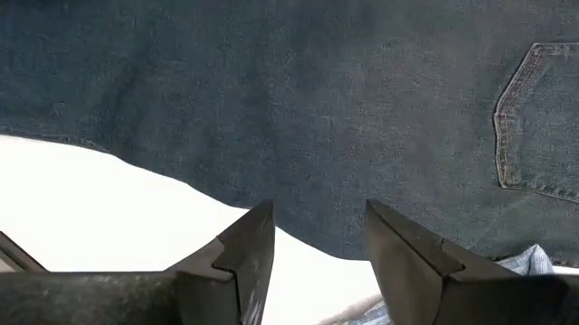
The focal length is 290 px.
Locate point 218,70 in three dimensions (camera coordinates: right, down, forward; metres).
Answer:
(-0.070, -0.089, 0.276)

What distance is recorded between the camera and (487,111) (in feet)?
0.857

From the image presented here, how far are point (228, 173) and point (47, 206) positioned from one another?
0.192m

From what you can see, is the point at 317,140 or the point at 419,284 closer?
the point at 419,284

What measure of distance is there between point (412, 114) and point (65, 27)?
0.321 m

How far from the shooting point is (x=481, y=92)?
0.261 metres

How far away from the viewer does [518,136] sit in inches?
10.23

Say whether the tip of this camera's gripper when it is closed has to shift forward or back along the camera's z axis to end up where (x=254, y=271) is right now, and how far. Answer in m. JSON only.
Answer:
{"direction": "back", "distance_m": 0.037}

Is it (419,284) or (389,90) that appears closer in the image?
(419,284)

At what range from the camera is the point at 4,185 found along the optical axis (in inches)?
11.55

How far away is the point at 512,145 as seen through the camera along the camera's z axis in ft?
0.855

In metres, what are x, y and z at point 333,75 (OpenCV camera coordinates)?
(0.039, -0.083, 0.272)

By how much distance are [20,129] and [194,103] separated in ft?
0.517

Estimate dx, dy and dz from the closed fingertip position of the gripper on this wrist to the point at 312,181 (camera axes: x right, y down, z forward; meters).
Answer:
(0.008, -0.002, 0.159)

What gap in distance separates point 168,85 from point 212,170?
90 millimetres

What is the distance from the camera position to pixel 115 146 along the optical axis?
280 millimetres

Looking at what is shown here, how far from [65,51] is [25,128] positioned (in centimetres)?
8.0

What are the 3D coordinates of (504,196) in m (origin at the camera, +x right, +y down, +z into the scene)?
(0.194, 0.029, 0.264)

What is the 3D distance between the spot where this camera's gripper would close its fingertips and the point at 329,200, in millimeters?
158

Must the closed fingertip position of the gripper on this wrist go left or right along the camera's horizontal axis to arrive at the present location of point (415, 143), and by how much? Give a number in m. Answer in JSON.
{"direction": "right", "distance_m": 0.102}

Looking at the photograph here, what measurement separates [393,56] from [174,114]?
213 millimetres

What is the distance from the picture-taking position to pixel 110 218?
294mm

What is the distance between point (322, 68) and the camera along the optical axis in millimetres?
273

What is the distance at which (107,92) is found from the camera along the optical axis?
0.267 metres

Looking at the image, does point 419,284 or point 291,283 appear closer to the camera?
point 419,284
